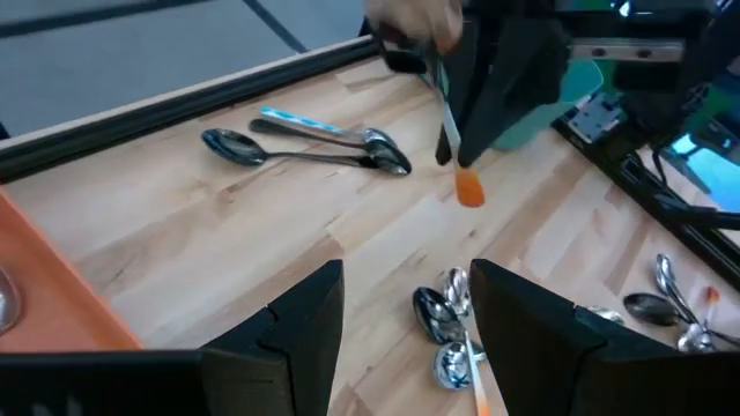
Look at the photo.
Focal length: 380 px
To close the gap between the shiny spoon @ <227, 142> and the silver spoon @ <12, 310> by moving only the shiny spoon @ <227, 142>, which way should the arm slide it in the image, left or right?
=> Left.
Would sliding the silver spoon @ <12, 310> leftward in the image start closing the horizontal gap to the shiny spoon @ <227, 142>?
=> No.
